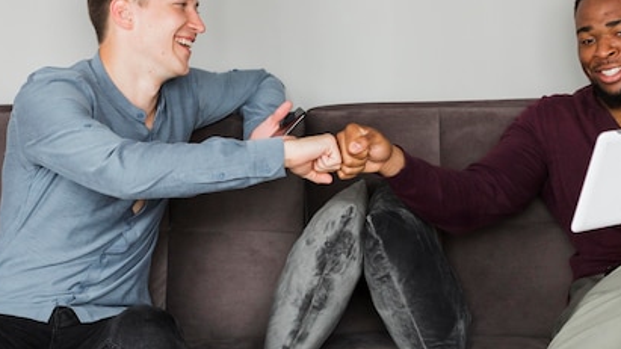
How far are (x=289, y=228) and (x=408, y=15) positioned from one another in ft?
2.55

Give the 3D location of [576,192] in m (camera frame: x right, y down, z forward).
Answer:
(0.63, 0.04, 2.77)

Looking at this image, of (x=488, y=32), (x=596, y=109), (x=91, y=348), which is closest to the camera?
(x=91, y=348)

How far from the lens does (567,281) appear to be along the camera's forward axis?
2.88m

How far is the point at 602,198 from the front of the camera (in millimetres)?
2151

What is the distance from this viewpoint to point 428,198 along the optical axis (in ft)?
8.74

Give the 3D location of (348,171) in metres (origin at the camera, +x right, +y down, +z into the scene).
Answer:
(0.08, -0.01, 2.54)

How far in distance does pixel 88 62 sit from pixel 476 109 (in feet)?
3.21

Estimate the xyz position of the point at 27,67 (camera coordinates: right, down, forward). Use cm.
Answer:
(-80, -30, 335)

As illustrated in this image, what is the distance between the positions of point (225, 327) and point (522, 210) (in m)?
0.79

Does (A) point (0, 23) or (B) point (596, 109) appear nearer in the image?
(B) point (596, 109)

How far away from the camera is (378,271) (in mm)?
2510

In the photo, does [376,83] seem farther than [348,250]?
Yes

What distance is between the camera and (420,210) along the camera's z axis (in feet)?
8.83

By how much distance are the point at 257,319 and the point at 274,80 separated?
617 millimetres

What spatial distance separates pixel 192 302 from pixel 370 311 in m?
0.44

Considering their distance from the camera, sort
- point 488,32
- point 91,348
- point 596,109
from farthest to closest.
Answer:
1. point 488,32
2. point 596,109
3. point 91,348

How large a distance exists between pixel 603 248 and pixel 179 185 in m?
1.03

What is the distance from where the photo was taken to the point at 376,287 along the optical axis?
2533 mm

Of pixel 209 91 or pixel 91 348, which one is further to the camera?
pixel 209 91

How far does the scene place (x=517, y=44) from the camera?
332cm

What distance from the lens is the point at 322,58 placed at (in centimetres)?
333

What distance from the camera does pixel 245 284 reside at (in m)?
2.90
